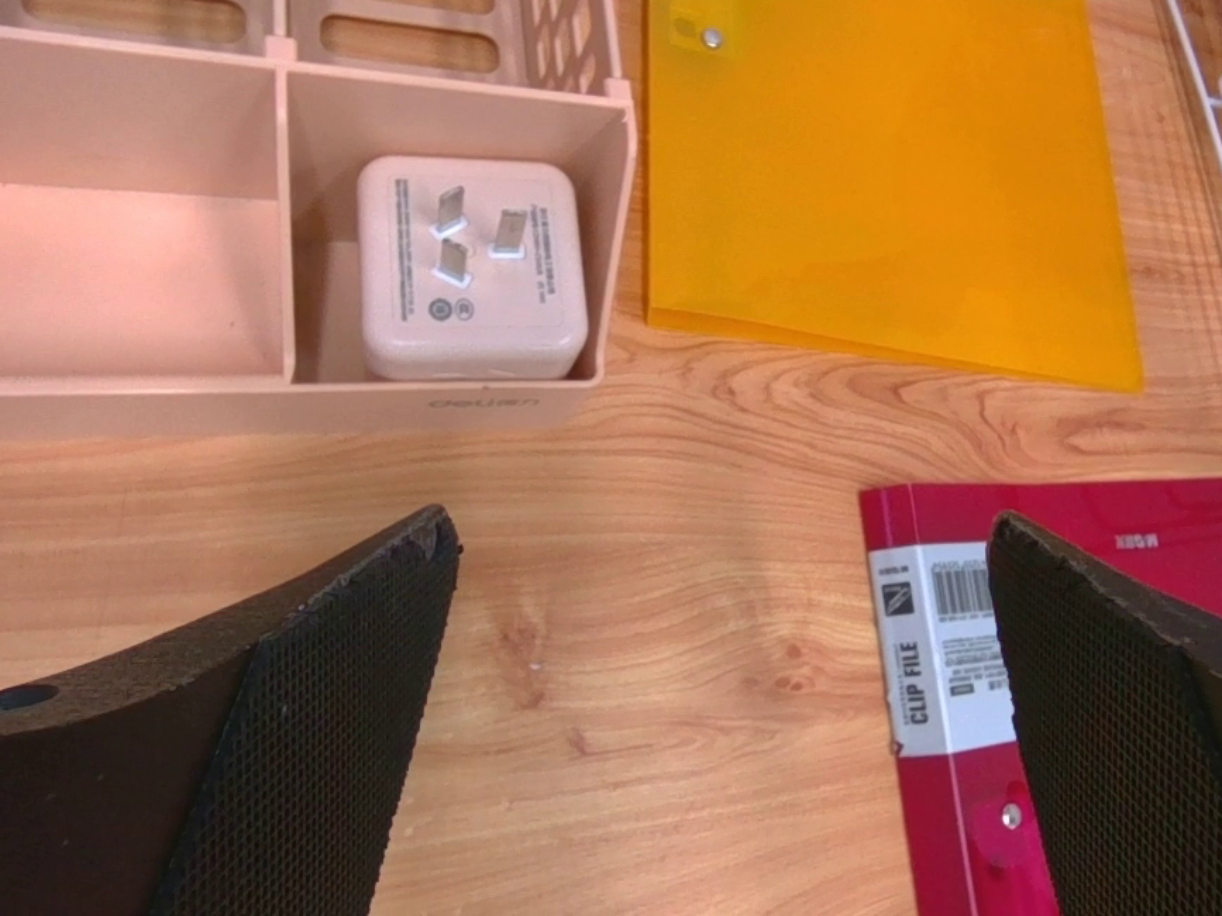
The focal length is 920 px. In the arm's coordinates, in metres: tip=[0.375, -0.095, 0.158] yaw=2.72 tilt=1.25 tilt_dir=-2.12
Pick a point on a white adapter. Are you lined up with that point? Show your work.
White adapter: pixel (475, 314)
Where the gripper would land if lowered vertically: (538, 632)
Error right in the image: about -0.035 m
Error up in the image: about 0.071 m
Image right, in the arm's axes = (cos(yaw), sin(yaw)) = (cos(2.72), sin(2.72)) = (-0.912, 0.409)
Image up, in the arm's axes = (-sin(yaw), cos(yaw)) = (-0.409, -0.912)
Move = error right * image right + error up * image up = -0.035 * (-0.912, 0.409) + 0.071 * (-0.409, -0.912) = (0.003, -0.079) m
Goal = tip + move = (0.375, -0.095) + (0.003, -0.079) = (0.378, -0.174) m
Length of the move = sqrt(0.003^2 + (-0.079)^2) = 0.079 m
Lined up (within 0.02 m)? 0.079 >= 0.02, so no
